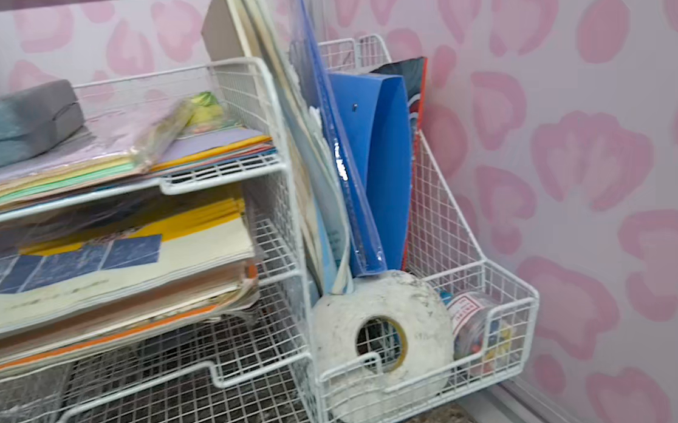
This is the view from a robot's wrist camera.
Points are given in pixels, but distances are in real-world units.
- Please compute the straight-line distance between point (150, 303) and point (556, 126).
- 307mm.
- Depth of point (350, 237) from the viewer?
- 321mm.
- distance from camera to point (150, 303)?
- 187mm.
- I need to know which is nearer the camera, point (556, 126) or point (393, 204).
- Point (556, 126).
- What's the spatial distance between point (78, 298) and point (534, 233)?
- 341mm.
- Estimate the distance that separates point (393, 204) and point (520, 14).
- 168mm.
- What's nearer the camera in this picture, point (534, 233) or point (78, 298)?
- Point (78, 298).
